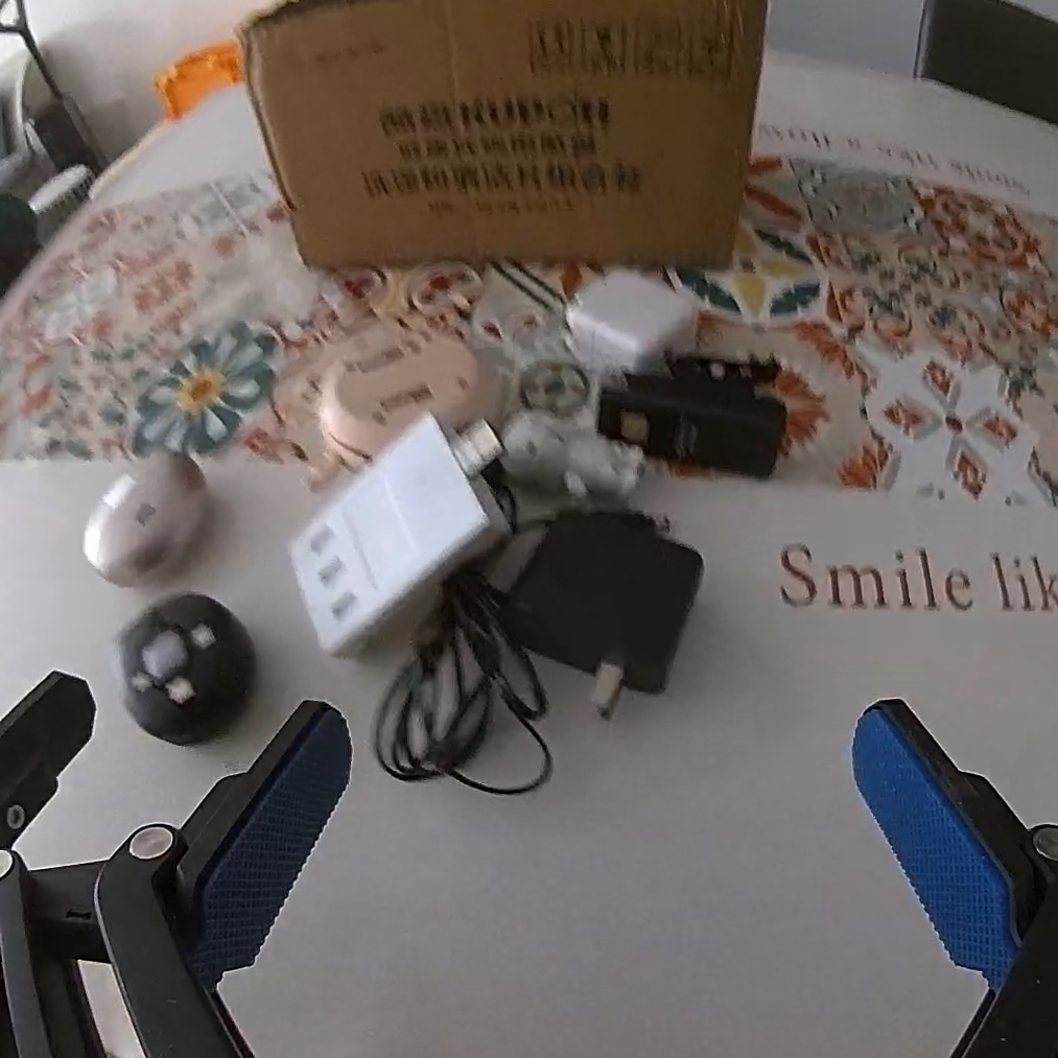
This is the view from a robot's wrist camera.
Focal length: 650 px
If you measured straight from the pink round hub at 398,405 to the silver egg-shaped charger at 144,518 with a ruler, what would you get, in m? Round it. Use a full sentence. Measured in 3D, the distance from the pink round hub at 398,405 to the silver egg-shaped charger at 144,518 is 0.11 m.
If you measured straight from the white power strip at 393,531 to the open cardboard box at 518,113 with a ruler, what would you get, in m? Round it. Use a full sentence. Measured in 3D, the distance from the white power strip at 393,531 to the open cardboard box at 518,113 is 0.19 m.
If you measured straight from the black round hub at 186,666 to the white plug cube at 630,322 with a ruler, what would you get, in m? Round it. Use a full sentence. Measured in 3D, the distance from the black round hub at 186,666 to the white plug cube at 630,322 is 0.21 m.
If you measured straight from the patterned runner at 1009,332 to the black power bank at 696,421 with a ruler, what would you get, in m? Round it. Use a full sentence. Measured in 3D, the distance from the patterned runner at 1009,332 to the black power bank at 696,421 is 0.22 m.
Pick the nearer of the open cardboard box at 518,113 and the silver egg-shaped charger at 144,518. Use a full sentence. Between the open cardboard box at 518,113 and the silver egg-shaped charger at 144,518, the one closer to the camera is the silver egg-shaped charger.
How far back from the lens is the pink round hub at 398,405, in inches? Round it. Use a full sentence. The pink round hub at 398,405 sits 9 in from the camera.
